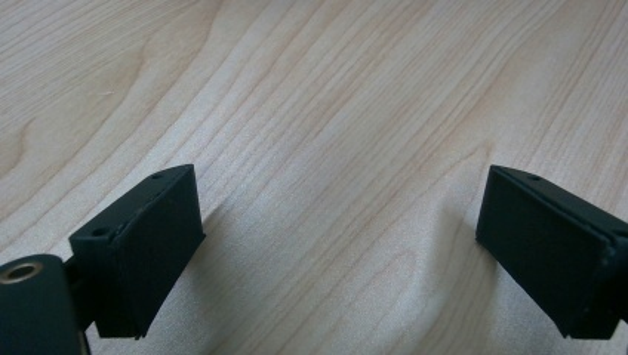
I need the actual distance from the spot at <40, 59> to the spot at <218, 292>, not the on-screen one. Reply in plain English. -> The distance is about 12.3 centimetres.
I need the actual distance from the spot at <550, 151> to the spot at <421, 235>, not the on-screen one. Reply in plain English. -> The distance is about 5.9 centimetres.
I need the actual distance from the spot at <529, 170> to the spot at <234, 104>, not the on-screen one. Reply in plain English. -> The distance is about 10.8 centimetres.
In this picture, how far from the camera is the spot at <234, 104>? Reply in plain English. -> Close to 12.1 centimetres.
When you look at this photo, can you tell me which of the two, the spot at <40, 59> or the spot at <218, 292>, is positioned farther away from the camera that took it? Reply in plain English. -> That would be the spot at <40, 59>.
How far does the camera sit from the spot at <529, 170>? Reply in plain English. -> Its depth is about 11.0 centimetres.
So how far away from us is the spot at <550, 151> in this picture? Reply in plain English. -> It's about 11.3 centimetres away.
